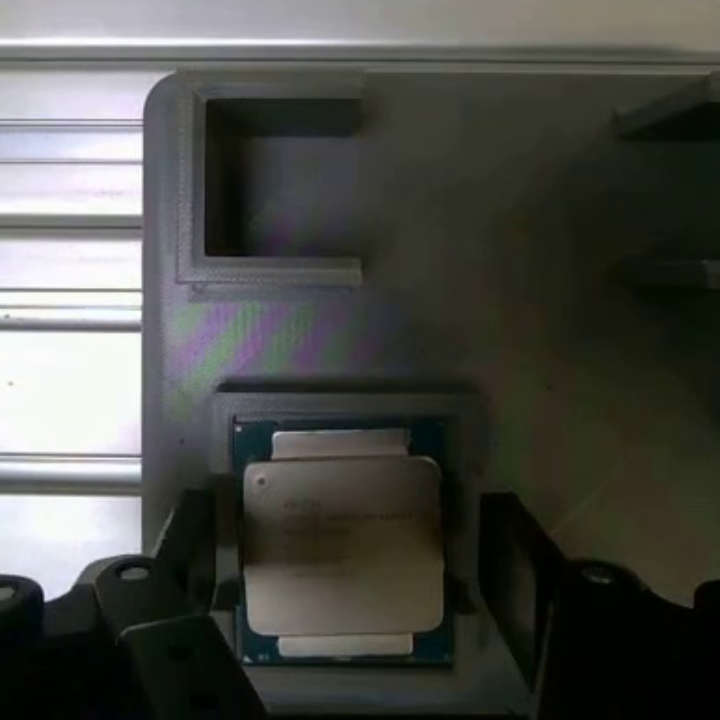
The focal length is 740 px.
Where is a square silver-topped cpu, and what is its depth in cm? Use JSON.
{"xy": [345, 529], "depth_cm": 15.2}
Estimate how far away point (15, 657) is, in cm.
9.0
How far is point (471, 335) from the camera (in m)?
0.166
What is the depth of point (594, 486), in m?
0.167
